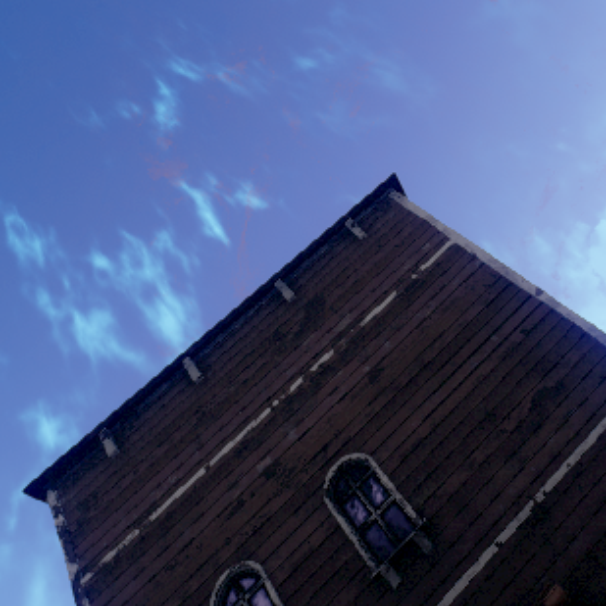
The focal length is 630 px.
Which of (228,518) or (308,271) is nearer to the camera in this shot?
(228,518)

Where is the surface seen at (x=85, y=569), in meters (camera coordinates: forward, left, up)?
(10.85, 3.16, -3.91)

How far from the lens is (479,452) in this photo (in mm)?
8812

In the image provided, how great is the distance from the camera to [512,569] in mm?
7884

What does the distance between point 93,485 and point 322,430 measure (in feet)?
13.7

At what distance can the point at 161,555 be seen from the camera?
1035cm

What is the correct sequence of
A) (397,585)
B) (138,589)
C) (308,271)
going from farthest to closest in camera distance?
(308,271)
(138,589)
(397,585)

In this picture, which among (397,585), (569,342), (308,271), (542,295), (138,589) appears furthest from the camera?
(308,271)

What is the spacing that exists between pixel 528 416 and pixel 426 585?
96.9 inches

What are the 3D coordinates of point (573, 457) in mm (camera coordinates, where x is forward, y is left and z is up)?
(8148, -3511, -2005)

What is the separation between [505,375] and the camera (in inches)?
362

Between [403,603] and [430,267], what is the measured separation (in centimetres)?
503

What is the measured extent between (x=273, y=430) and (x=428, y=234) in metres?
4.27

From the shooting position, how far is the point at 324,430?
1014 cm

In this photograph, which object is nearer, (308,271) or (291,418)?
(291,418)

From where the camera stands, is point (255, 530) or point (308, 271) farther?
point (308, 271)

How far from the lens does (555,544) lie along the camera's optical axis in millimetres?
7782

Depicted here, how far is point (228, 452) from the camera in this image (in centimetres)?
1079

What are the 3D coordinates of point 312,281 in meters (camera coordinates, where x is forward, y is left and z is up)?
(12.02, -0.22, 0.41)

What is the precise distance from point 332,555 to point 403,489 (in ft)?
4.07

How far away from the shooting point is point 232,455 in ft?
35.2

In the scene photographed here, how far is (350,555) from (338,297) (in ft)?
13.9

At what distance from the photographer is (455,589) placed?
809 centimetres
